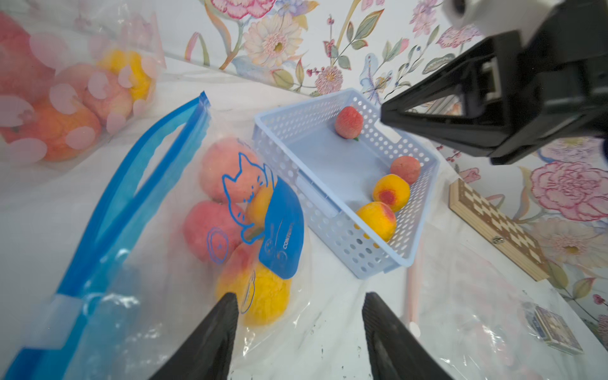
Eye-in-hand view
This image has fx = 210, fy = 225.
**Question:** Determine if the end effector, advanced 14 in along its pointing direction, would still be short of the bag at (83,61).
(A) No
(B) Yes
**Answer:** (A) No

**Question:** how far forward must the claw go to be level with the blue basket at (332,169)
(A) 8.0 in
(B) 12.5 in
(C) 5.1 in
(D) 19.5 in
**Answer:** (B) 12.5 in

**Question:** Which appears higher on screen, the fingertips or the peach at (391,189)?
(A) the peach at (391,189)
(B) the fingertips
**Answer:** (A) the peach at (391,189)

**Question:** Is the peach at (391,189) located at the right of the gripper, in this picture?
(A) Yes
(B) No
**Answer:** (A) Yes

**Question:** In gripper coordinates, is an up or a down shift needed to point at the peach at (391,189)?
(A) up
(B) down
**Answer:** (B) down

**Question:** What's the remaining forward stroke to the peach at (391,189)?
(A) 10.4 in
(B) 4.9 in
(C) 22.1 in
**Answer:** (A) 10.4 in

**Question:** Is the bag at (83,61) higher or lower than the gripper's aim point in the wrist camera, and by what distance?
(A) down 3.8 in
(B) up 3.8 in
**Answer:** (B) up 3.8 in

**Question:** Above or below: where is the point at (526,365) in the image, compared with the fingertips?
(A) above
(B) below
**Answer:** (B) below

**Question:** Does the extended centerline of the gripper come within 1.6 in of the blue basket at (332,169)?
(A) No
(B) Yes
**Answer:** (A) No

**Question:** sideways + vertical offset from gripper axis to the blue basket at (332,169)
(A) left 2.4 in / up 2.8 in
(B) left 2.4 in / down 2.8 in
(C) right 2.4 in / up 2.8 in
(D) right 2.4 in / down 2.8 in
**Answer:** (D) right 2.4 in / down 2.8 in

